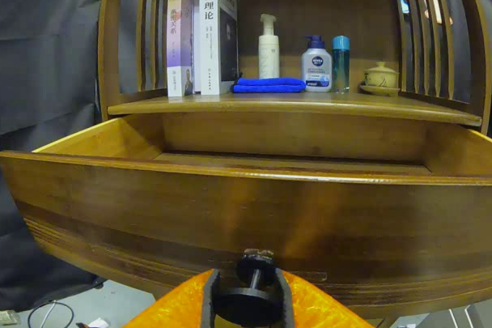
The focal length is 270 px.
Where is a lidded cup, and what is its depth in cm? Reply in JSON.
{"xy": [380, 77], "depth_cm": 48.7}
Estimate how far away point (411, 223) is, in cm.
13.0
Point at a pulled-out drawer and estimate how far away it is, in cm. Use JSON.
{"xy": [288, 223], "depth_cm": 14.1}
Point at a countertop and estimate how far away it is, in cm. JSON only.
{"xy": [296, 105], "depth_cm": 30.7}
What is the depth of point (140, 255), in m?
0.174
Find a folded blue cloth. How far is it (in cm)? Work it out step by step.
Pixel: (269, 83)
Edge pixels: (233, 85), (306, 84)
Apparent size = √((306 − 233)² + (85 − 84)²) = 73 px
Physical size ≈ 13.9 cm
Depth = focal length × physical size ÷ apparent size = 270 × 13.9 ÷ 73 = 51.4 cm
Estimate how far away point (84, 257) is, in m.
0.195
